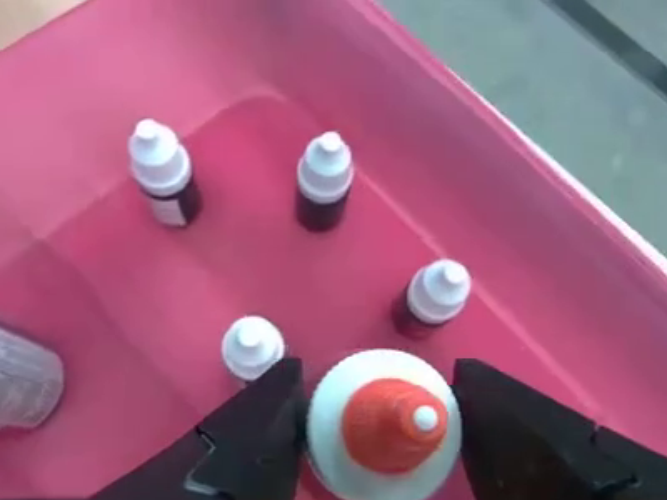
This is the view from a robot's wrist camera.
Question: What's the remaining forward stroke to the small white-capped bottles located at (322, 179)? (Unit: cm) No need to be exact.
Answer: 8cm

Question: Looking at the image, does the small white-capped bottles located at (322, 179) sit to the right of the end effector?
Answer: no

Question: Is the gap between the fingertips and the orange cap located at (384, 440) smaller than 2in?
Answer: yes

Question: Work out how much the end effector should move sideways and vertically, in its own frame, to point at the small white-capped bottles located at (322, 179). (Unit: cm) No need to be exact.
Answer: left by 2cm, up by 3cm

